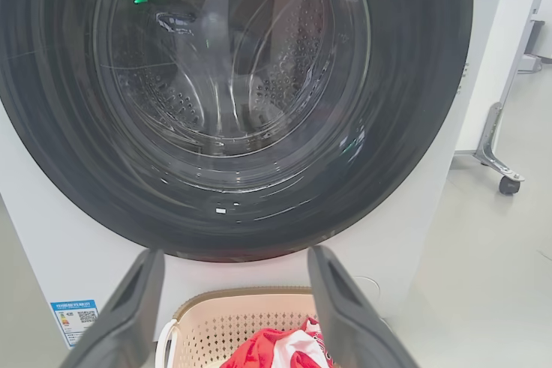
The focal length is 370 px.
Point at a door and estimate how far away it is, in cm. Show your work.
Position in the image: (49, 154)
Edge pixels: (0, 96), (454, 96)
Apparent size = 454 − 0 = 454 px
Real size ≈ 47.9 cm
Depth = focal length × real size ÷ apparent size = 370 × 47.9 ÷ 454 = 39.0 cm
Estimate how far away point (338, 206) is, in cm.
46.0
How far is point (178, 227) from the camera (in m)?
0.460
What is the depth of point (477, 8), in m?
0.391
